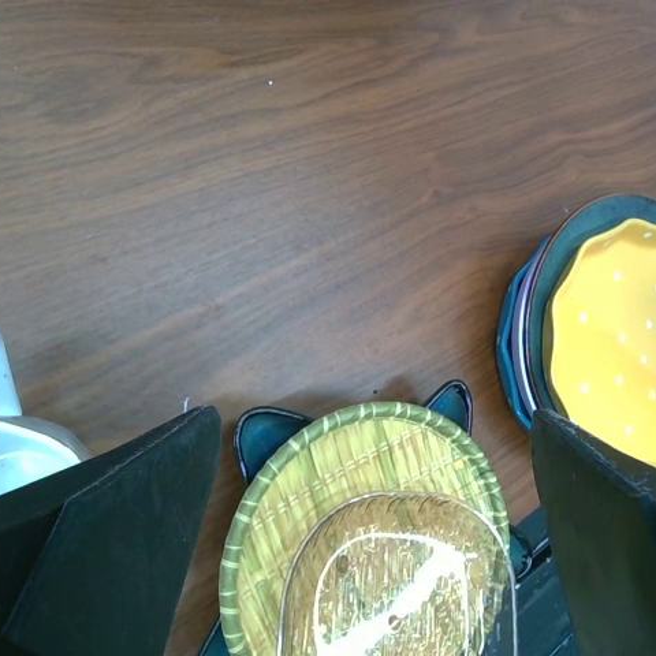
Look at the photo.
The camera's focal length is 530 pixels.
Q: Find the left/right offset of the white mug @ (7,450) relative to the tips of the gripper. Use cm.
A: It's 12.8 cm to the left.
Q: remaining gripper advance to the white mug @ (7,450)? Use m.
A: Still 0.010 m.
